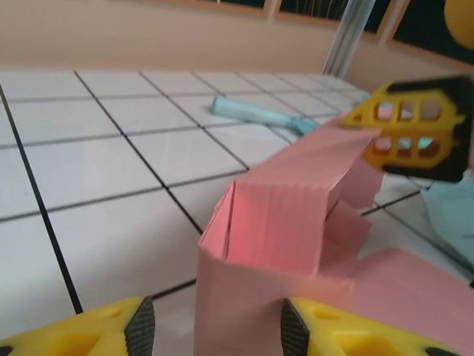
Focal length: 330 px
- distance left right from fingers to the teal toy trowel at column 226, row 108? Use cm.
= 1.4 right
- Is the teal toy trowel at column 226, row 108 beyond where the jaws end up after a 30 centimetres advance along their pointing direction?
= yes
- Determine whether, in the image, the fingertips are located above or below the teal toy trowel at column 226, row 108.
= below
